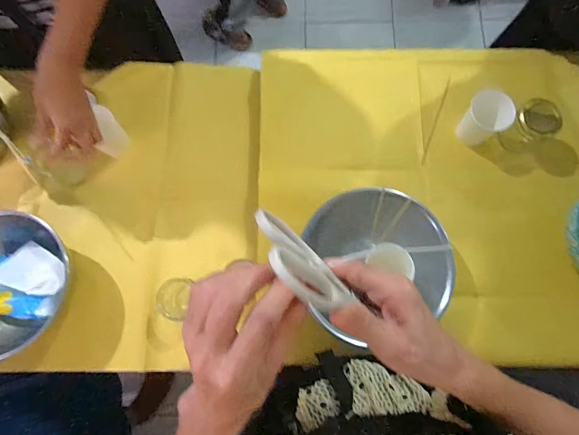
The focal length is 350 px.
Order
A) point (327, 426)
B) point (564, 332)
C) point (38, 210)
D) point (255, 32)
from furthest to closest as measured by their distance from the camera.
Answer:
point (255, 32), point (38, 210), point (564, 332), point (327, 426)

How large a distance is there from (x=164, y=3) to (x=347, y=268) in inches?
76.93

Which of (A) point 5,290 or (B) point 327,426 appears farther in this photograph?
(A) point 5,290

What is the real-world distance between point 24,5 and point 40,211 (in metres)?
0.346

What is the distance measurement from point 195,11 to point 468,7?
4.162ft

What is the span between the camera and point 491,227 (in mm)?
640

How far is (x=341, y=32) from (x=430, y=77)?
37.94 inches

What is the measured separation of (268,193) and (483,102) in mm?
421

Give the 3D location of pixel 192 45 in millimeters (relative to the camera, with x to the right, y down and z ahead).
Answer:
(-514, -918, 1897)

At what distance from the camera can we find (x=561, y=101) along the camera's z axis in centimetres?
65.2

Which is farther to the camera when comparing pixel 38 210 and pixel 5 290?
pixel 38 210

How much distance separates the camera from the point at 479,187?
640 millimetres

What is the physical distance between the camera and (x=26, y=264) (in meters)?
0.628

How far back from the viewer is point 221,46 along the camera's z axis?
152.2cm

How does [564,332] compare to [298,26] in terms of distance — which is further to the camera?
[298,26]

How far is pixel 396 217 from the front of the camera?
1.851ft

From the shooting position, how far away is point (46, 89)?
50.5 centimetres

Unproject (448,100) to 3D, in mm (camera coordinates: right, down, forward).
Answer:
(310, -227, 665)

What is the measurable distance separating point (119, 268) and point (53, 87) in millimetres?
317

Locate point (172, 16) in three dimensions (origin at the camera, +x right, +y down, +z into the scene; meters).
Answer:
(-0.585, -1.015, 1.801)

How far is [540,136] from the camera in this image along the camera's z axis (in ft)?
1.884

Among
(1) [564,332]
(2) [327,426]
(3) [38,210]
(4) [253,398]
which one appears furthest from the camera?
(3) [38,210]

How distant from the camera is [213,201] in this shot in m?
0.699
